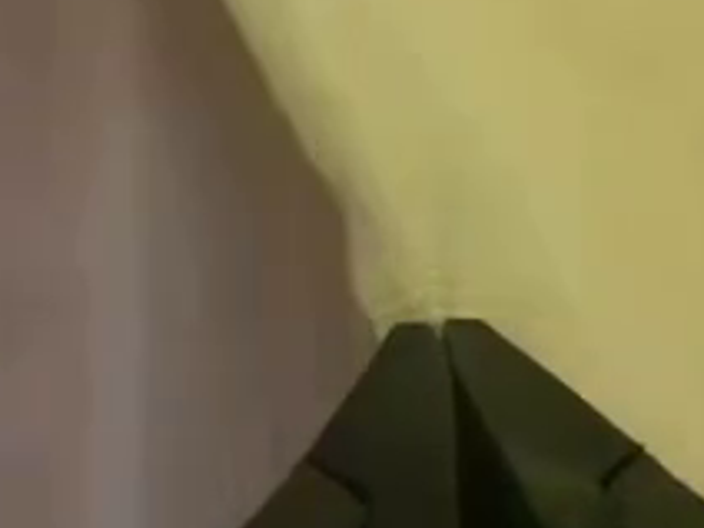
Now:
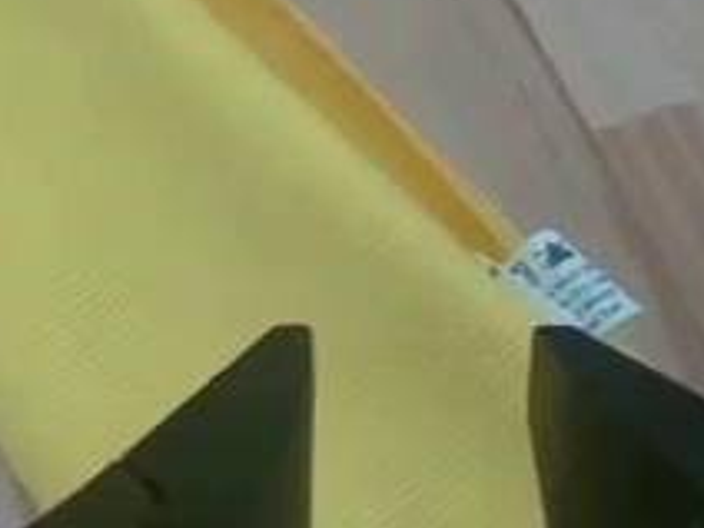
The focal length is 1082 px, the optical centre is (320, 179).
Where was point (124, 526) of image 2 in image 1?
on the gripper
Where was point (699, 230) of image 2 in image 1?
out of view
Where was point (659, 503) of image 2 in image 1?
on the gripper
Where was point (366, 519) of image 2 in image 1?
out of view
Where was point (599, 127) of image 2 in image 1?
out of view
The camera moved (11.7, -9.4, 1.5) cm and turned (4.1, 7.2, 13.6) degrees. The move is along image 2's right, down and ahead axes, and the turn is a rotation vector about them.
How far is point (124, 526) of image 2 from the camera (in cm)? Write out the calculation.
Same point in image 1: it moves with the camera, so can't triangulate
Estimated depth ≈ 6.5 cm
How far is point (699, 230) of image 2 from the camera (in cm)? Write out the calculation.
Same point in image 1: out of view, so can't triangulate
Estimated depth ≈ 21.3 cm
